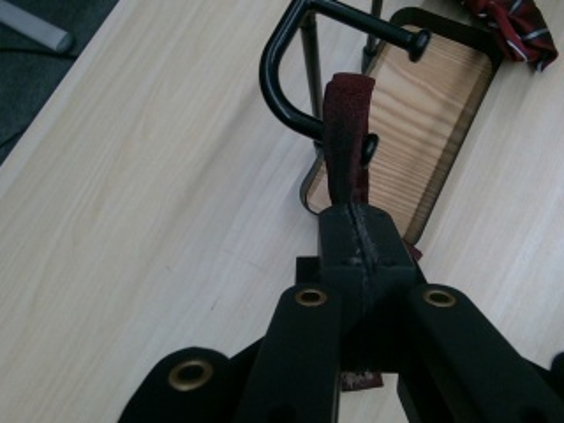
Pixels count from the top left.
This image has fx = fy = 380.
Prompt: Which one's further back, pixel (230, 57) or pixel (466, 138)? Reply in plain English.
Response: Comparing how far pixel (230, 57) and pixel (466, 138) are from the camera, the farther is pixel (230, 57).

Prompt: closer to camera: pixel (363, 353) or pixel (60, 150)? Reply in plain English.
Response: Between pixel (363, 353) and pixel (60, 150), the one more in the foreground is pixel (363, 353).

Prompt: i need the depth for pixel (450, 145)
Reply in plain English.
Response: Along the camera's viewing axis, pixel (450, 145) is 30.5 centimetres out.

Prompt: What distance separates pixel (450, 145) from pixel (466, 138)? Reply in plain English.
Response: The real-world distance between pixel (450, 145) and pixel (466, 138) is approximately 2.1 centimetres.

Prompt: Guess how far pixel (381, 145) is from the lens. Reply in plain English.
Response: From the look of it, pixel (381, 145) is 31.6 centimetres from the camera.

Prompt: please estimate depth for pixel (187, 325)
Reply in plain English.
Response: The camera sees pixel (187, 325) at a depth of 32.2 centimetres.

